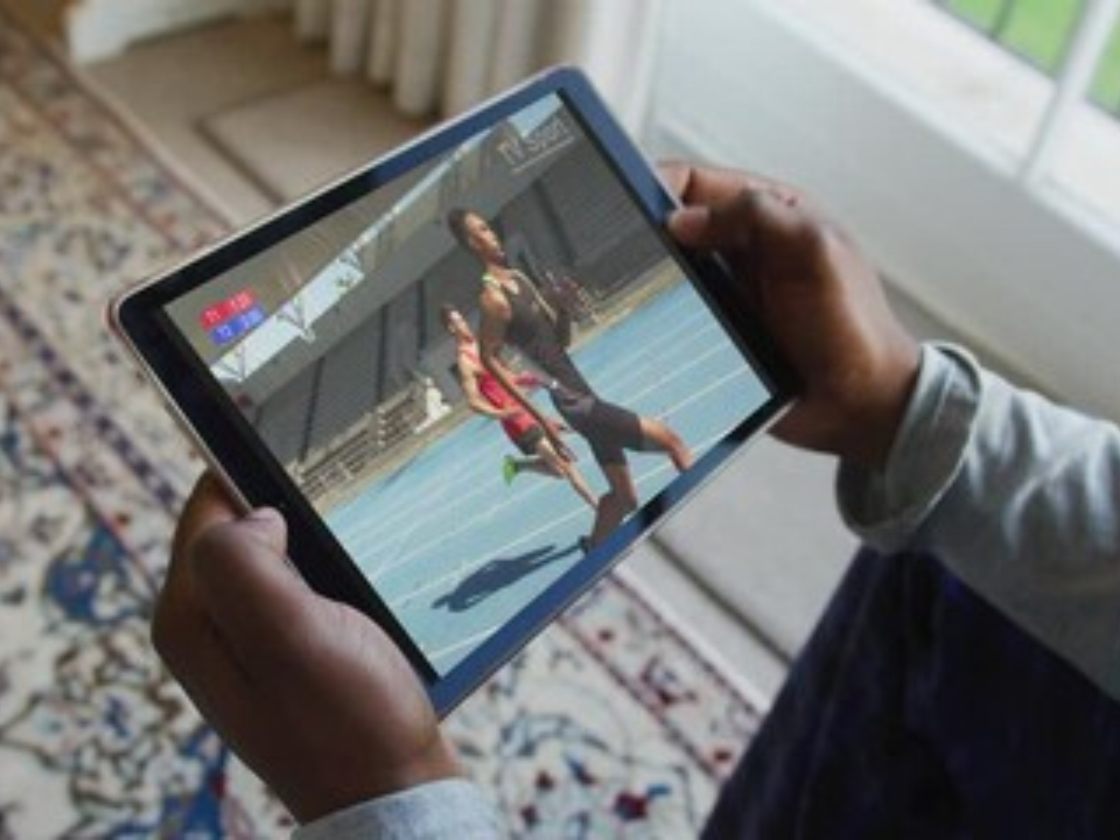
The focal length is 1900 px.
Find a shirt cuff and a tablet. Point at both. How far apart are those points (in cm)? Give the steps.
Shirt cuff: pixel (915, 453), depth ≈ 73.4 cm
Tablet: pixel (460, 372), depth ≈ 69.6 cm
Gap in the image plane ≈ 17.7 cm
Depth gap = 73.4 − 69.6 = 3.8 cm
Straight-line distance = √(gap in the image plane² + depth gap²) = √(17.7² + 3.8²) = 18.1 cm
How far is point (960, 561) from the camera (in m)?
0.726
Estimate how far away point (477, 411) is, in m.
0.697
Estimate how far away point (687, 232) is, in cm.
76.0
